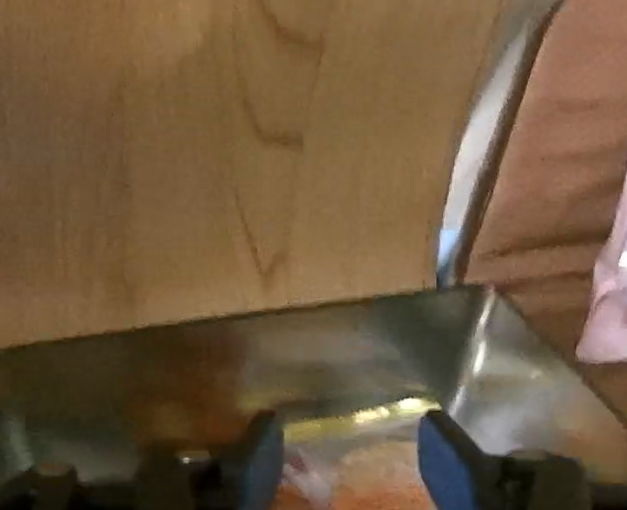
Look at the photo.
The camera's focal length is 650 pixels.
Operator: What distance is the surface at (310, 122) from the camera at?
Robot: About 316 millimeters.
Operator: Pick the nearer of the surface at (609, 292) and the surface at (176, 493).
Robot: The surface at (176, 493).
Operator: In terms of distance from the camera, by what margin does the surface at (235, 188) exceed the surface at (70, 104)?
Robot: About 60 millimeters.
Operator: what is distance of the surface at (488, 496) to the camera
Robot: About 95 millimeters.
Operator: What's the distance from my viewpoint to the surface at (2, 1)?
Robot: About 230 millimeters.
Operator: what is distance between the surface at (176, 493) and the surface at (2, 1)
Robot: About 227 millimeters.
